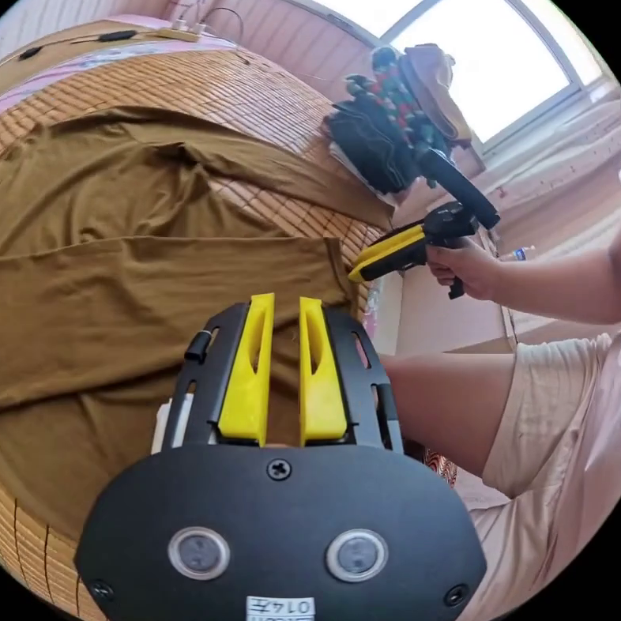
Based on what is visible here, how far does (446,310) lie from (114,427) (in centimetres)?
172.2

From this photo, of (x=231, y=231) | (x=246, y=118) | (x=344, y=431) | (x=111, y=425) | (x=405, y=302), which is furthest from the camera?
(x=405, y=302)

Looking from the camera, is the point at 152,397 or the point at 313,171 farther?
the point at 313,171

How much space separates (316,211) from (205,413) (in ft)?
1.50

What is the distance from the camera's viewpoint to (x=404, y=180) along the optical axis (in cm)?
51.9

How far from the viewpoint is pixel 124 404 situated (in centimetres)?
15.2

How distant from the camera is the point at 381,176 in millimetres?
556

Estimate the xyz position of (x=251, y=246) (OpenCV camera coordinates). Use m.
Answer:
(-0.084, -0.092, 0.301)

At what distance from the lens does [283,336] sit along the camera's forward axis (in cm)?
29.3

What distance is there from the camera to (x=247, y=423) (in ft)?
0.20

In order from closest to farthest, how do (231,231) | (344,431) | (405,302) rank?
(344,431) < (231,231) < (405,302)

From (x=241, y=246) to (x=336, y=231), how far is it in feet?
0.80

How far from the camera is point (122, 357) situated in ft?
0.53

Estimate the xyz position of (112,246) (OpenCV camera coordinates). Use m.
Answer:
(-0.218, -0.067, 0.178)

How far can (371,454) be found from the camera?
5.3 cm

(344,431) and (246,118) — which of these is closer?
(344,431)

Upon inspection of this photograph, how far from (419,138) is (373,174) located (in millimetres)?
175

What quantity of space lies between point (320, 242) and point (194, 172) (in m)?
0.25

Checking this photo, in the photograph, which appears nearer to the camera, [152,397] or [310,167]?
[152,397]

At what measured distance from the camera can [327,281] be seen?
1.239 ft

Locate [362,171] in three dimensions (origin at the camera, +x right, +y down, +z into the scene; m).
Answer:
(0.165, -0.419, 0.588)

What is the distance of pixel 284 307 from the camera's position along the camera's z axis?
0.31 meters

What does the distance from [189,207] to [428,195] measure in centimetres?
203.3
